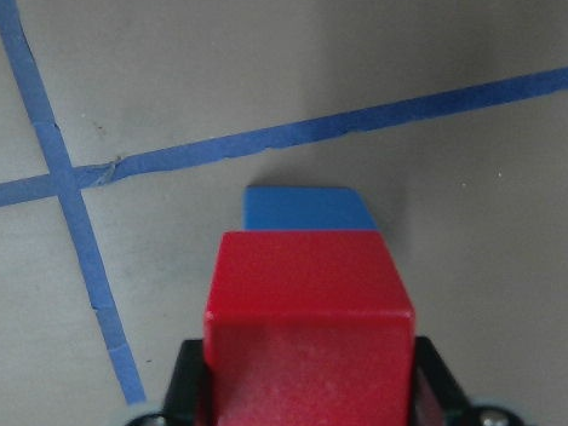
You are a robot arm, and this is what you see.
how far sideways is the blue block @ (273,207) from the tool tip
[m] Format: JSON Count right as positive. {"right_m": -0.008}
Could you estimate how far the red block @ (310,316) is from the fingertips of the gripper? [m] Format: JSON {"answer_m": 0.031}
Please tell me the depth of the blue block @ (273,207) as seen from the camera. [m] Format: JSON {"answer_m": 0.218}
